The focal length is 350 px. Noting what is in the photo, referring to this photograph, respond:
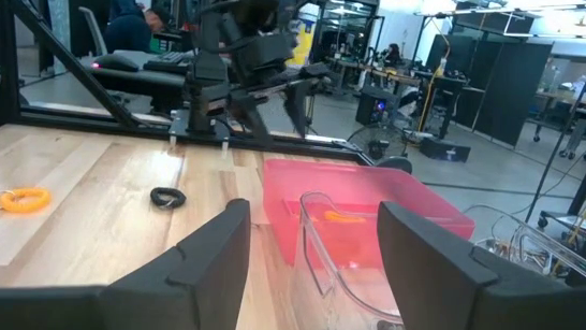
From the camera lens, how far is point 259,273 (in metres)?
0.388

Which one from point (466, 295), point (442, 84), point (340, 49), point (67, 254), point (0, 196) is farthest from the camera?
point (340, 49)

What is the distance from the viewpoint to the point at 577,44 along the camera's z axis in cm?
462.7

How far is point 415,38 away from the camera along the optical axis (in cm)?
513.4

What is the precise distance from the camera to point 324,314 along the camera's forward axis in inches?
11.91

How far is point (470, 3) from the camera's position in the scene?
4.916 m

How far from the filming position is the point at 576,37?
456.8cm

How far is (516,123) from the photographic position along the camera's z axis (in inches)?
194.18

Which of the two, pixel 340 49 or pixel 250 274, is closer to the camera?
pixel 250 274

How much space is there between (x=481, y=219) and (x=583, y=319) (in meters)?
3.146

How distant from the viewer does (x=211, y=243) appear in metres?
0.074

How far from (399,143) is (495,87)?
2.927 m

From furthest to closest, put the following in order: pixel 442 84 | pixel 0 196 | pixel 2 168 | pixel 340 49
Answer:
pixel 340 49
pixel 442 84
pixel 2 168
pixel 0 196

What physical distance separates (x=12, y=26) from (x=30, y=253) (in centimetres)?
47.1

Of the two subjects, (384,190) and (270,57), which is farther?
(384,190)

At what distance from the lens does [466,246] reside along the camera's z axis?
0.245 ft

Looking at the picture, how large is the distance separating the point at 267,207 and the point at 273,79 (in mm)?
183

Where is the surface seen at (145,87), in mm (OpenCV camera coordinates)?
(-435, -228, 1006)

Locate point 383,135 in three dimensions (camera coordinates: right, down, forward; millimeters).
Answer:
(810, -261, 3125)

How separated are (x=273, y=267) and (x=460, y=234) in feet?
0.826

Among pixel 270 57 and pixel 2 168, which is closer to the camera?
pixel 270 57

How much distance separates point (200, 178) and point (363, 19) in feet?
17.187

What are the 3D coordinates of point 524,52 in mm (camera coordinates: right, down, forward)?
(3188, -1556, 4787)
